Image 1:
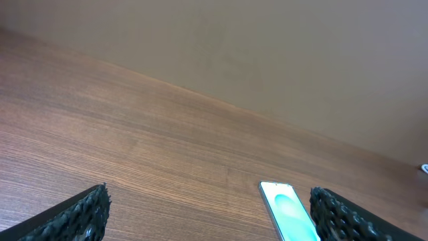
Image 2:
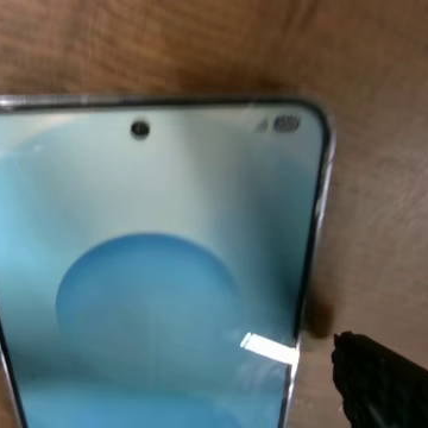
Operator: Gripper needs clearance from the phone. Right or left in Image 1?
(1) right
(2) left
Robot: 2
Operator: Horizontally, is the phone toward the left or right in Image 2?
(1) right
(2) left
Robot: 2
